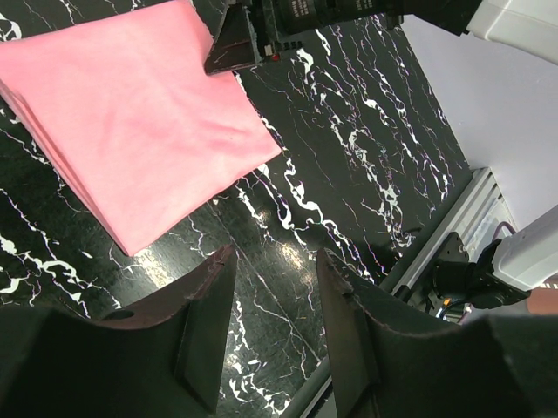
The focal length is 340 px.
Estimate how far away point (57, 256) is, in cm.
31.1
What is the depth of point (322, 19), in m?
0.317
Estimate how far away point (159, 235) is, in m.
0.347
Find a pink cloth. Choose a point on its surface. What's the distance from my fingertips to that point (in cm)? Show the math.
Where the fingertips would meet: at (275, 256), depth ≈ 14.9 cm
Pink cloth: at (146, 135), depth ≈ 34.0 cm
Ahead = object depth − fingertip depth = 34.0 − 14.9 = 19.1 cm
Right of the fingertips ≈ -13.3 cm
Down from the fingertips ≈ -9.7 cm
Distance = √(ahead² + right² + down²) = √(19.1² + (-13.3)² + (-9.7)²) = 25.2 cm
